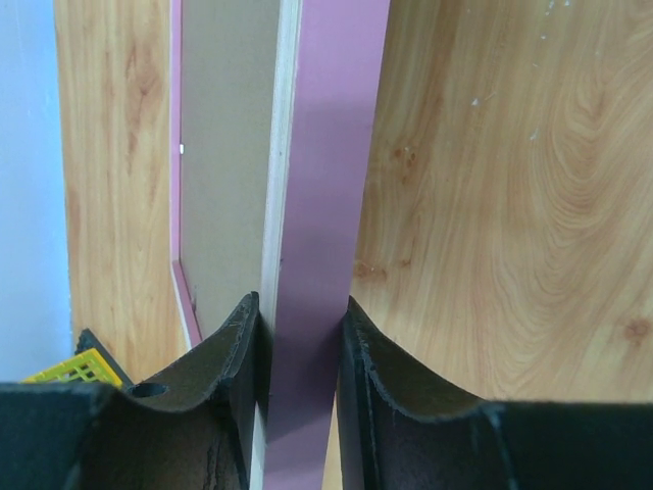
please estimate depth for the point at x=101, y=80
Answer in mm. 452 millimeters
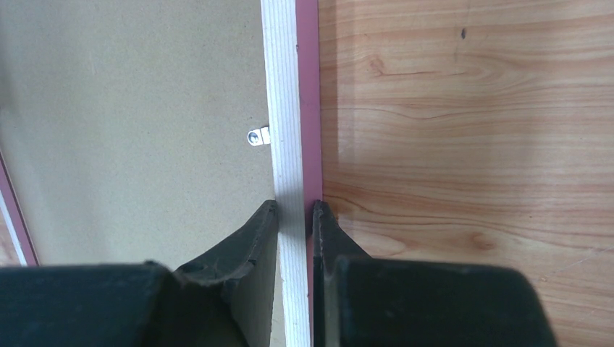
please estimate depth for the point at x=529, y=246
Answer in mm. 119 millimeters
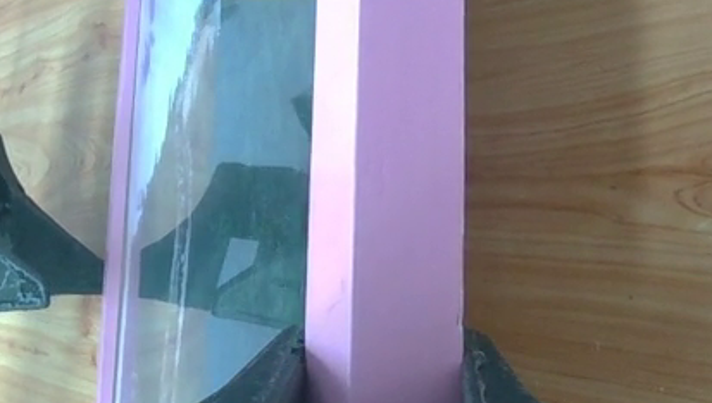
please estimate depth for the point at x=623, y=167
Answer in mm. 238 millimeters
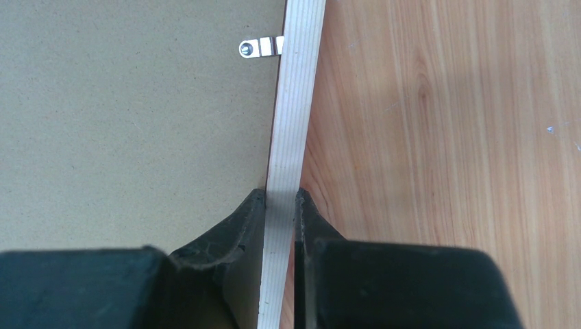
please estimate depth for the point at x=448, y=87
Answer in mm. 141 millimeters
